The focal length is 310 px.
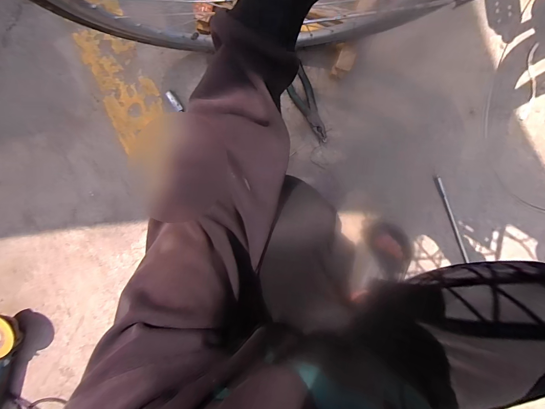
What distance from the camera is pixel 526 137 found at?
74.8cm

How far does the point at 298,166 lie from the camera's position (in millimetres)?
714

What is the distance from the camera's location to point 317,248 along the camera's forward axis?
0.394 meters

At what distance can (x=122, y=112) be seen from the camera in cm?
66.9

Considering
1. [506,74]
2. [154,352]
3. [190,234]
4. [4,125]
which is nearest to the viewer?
[154,352]

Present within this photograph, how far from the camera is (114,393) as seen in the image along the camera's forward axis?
0.205m

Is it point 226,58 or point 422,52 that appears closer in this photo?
point 226,58

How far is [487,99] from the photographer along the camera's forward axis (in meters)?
0.713

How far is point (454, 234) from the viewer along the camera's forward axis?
769 millimetres

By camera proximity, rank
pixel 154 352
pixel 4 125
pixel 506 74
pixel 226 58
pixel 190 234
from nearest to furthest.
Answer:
1. pixel 154 352
2. pixel 226 58
3. pixel 190 234
4. pixel 4 125
5. pixel 506 74

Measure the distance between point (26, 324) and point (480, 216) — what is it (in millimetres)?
1102

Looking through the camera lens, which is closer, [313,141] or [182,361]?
[182,361]

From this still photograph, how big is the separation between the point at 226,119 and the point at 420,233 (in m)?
0.643

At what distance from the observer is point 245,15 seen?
10.02 inches

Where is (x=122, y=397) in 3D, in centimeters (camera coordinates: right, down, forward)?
(-9.9, 12.5, 20.3)

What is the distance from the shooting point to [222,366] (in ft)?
0.834

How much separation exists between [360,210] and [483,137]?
0.314m

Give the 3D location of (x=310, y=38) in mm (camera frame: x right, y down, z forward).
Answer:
(73, -322, 598)

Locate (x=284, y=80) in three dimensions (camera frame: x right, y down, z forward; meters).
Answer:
(0.010, -0.113, 0.281)

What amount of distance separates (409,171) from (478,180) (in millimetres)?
153

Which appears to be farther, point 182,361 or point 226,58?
point 226,58

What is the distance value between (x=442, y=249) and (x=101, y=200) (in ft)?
2.673

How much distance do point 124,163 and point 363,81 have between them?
58.6 cm
